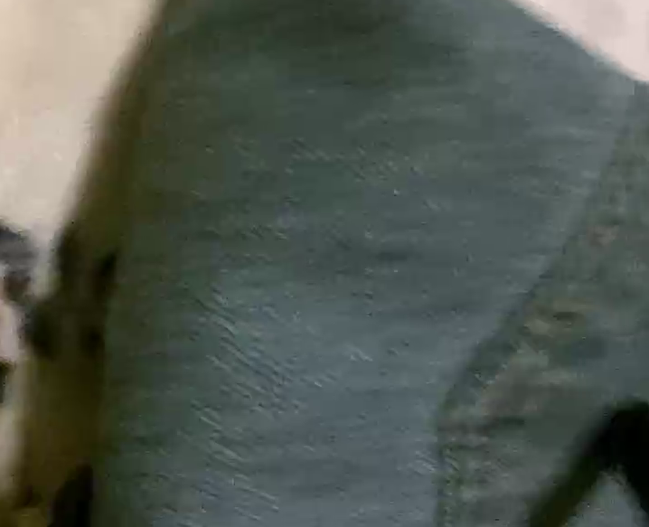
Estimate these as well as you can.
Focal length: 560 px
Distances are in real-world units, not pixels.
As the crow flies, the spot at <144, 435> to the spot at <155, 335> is 1.4 cm.
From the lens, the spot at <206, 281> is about 7.4 cm away.
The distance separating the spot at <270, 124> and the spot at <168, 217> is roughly 2.0 cm.
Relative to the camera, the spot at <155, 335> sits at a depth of 7.3 cm.
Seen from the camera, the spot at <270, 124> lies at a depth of 7.9 cm.
